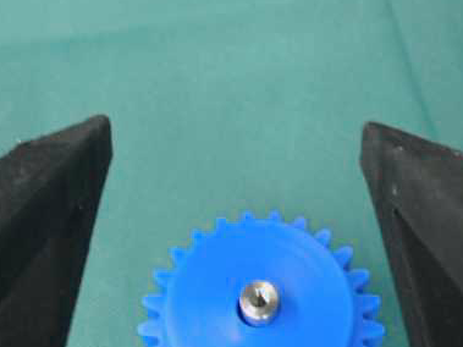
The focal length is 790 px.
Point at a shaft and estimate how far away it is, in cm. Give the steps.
Position in the image: (258, 301)
Opposite edges: (258, 280), (258, 324)
Size in the image = 324 − 280 = 44 px
Real size ≈ 1.4 cm
Depth = focal length × real size / size in the image = 790 × 1.4 / 44 = 25.1 cm
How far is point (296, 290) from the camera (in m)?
0.248
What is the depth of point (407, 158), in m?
0.131
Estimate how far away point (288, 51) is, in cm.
35.5
